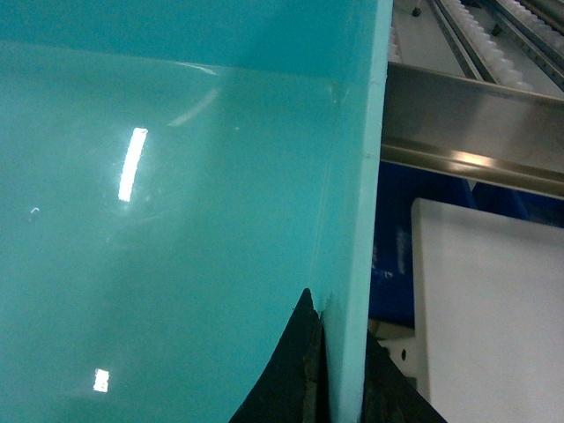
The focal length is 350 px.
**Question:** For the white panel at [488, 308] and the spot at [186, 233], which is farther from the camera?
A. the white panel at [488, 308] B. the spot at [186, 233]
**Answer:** A. the white panel at [488, 308]

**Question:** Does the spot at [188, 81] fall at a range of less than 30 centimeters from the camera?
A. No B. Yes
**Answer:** B. Yes

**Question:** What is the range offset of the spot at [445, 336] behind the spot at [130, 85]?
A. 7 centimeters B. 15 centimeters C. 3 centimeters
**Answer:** B. 15 centimeters

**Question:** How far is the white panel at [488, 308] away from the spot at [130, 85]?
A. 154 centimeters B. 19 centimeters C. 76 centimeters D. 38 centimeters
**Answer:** D. 38 centimeters

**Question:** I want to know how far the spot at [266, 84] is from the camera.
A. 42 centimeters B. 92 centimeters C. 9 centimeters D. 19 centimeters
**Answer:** D. 19 centimeters

